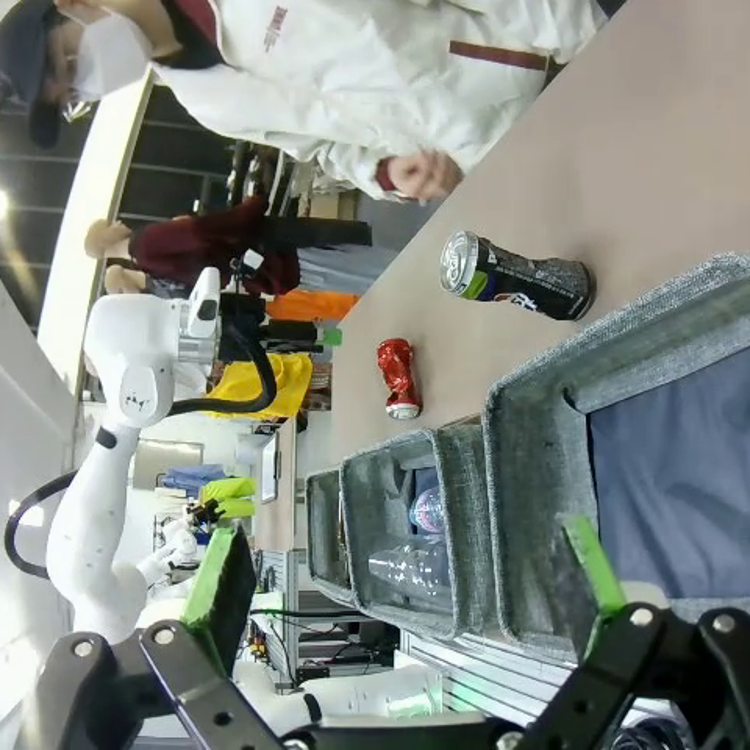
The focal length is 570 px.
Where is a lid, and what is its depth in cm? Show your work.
Position in the image: (460, 250)
Endpoints: (459, 232), (459, 294)
Size in pixels = 294 - 232 = 62 px
Real size: about 5.3 cm
Depth = focal length * real size / size in pixels = 570 * 5.3 / 62 = 48.7 cm
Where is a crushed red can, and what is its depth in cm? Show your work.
Position in the image: (394, 355)
Endpoints: (392, 340), (405, 417)
Size in pixels = sqrt((405 - 392)^2 + (417 - 340)^2) = 78 px
Real size: about 12.1 cm
Depth = focal length * real size / size in pixels = 570 * 12.1 / 78 = 88.4 cm
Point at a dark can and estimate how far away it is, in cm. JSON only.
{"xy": [553, 288], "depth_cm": 47.1}
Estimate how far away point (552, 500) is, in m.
0.478
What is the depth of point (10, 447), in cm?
342.2
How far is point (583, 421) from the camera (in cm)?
46.8
